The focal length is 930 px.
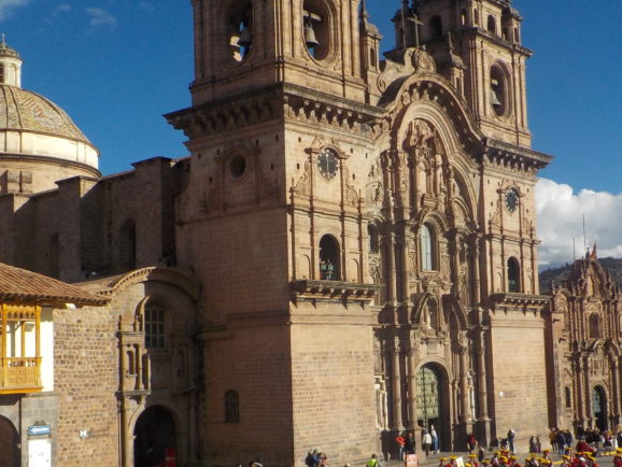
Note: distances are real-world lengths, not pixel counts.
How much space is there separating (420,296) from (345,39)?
11881mm

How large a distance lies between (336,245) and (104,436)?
11905 millimetres

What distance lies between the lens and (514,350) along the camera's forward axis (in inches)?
1865

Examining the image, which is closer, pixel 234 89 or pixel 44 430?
pixel 44 430

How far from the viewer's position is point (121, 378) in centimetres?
3399

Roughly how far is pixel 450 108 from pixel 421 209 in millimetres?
5745

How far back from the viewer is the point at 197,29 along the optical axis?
4011 centimetres

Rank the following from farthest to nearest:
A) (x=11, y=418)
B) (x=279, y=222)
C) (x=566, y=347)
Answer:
(x=566, y=347) > (x=279, y=222) > (x=11, y=418)

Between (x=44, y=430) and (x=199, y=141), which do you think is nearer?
(x=44, y=430)

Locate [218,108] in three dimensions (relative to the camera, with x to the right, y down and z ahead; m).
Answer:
(-3.68, -5.03, 37.94)

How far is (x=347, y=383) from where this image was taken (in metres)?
37.4

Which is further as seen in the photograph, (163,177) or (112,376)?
(163,177)

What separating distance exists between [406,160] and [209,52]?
1026cm

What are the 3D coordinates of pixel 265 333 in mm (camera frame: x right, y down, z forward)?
(-1756, 3842, 35962)

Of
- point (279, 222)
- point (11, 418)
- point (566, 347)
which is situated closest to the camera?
point (11, 418)

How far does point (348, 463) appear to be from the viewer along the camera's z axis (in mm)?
36560

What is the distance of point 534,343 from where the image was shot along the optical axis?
48966 mm

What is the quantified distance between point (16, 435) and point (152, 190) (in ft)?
47.6

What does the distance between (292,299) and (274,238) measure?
100 inches

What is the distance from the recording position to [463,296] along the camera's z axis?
45.1 metres

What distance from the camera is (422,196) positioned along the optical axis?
43320 mm

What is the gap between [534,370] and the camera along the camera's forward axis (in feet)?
160

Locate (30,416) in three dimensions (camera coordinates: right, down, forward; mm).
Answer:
(-8777, 5761, 29530)
